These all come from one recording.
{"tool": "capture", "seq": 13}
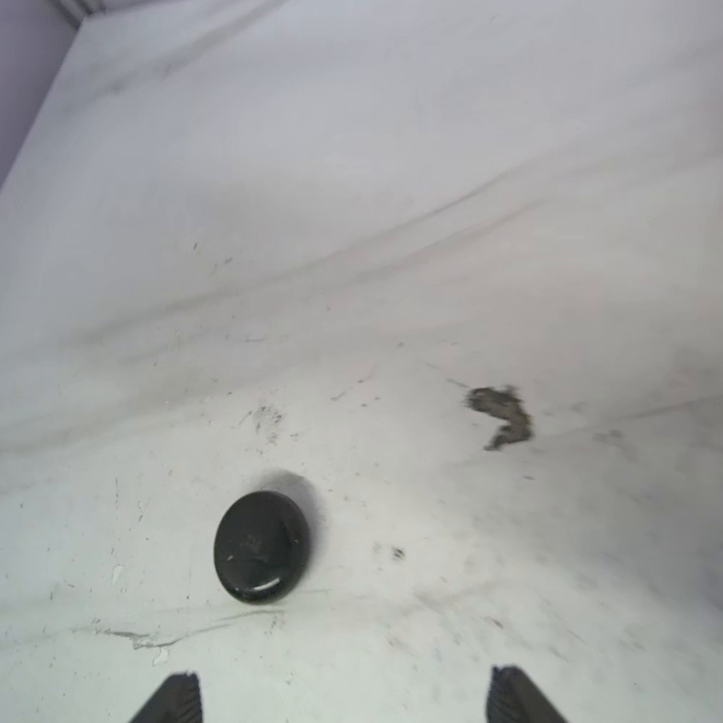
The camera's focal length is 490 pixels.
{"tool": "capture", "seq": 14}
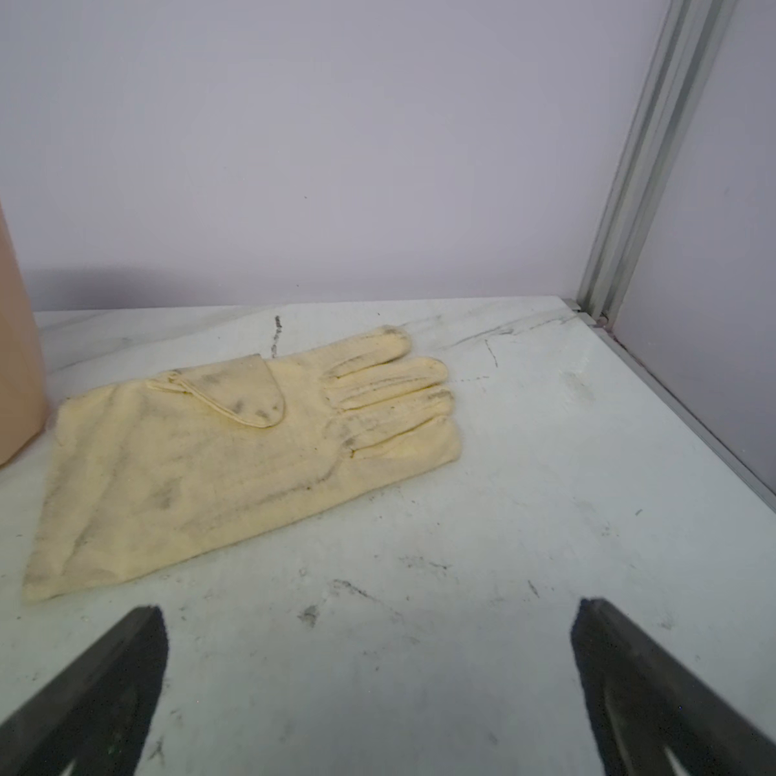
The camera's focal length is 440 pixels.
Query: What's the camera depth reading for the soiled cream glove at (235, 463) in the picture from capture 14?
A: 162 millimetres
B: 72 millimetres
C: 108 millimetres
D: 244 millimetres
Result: D
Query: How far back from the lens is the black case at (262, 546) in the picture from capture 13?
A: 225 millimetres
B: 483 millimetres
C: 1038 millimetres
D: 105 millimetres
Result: A
